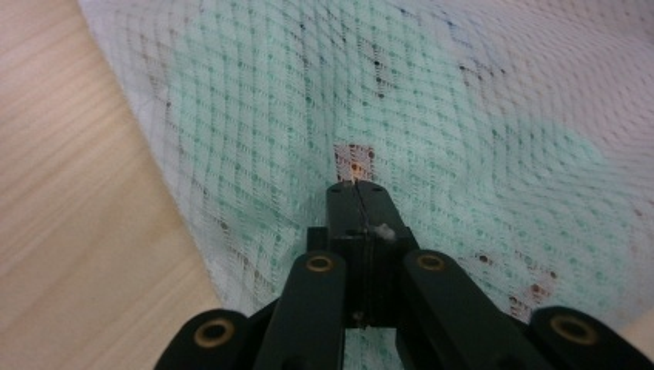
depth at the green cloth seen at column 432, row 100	14 cm
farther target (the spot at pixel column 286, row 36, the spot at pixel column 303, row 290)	The spot at pixel column 286, row 36
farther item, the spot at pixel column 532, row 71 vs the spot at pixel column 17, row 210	The spot at pixel column 532, row 71
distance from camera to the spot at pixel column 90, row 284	11 cm
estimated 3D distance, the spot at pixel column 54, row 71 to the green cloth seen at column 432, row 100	17 cm
